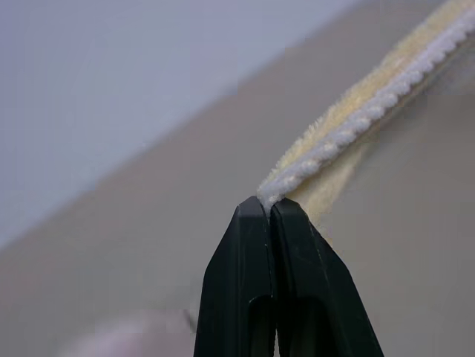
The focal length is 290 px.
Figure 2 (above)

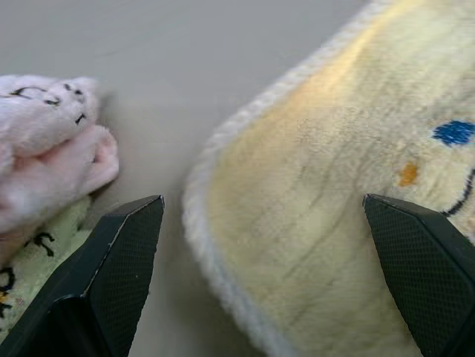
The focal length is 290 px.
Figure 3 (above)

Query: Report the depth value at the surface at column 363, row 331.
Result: About 9 centimeters from the camera.
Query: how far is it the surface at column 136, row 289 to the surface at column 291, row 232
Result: The distance is about 6 centimeters.
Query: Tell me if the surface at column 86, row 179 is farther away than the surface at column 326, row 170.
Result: Yes
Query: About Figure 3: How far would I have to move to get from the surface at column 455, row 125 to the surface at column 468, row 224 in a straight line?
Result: Around 4 centimeters.
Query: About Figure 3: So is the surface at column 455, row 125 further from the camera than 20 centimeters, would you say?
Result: No
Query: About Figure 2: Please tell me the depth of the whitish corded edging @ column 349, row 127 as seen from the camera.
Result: Estimated at 9 centimeters.
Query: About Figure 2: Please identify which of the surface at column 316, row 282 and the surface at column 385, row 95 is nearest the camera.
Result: The surface at column 316, row 282 is nearer the lens.
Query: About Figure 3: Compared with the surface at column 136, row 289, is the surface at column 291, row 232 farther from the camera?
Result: Yes
